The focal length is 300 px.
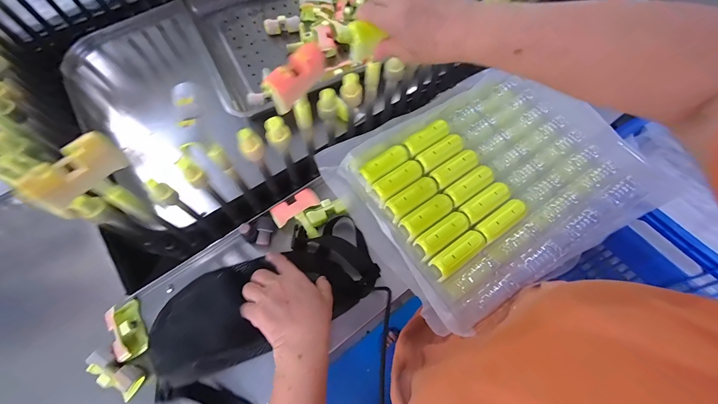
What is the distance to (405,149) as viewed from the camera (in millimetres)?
442

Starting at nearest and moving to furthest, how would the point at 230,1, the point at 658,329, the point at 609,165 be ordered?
the point at 658,329
the point at 609,165
the point at 230,1

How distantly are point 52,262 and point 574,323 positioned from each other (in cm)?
92.2

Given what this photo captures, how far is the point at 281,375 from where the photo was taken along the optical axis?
1.026ft

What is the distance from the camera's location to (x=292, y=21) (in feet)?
2.251

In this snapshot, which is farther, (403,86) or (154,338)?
(403,86)

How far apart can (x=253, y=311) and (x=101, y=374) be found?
0.822 feet

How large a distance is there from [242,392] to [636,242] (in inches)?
31.17

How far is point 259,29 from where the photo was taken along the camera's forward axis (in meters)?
0.698

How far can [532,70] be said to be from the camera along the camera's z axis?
28.3cm

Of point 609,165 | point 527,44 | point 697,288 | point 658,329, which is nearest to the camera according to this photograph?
point 658,329

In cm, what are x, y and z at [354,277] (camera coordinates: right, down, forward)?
(-0.7, 11.7, 47.3)

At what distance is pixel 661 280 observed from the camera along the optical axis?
2.043 feet

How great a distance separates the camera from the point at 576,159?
1.439ft

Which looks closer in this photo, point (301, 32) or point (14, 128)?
point (14, 128)

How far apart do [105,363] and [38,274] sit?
0.403m

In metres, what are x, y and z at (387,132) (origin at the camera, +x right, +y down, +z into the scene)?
(0.047, -0.113, 0.493)

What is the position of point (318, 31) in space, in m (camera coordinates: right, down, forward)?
(-0.090, -0.379, 0.672)

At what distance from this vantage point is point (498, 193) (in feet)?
1.368

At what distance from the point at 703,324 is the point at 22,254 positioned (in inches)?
38.57

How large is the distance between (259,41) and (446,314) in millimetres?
678

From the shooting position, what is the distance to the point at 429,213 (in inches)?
15.76

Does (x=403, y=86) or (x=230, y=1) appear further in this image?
(x=230, y=1)
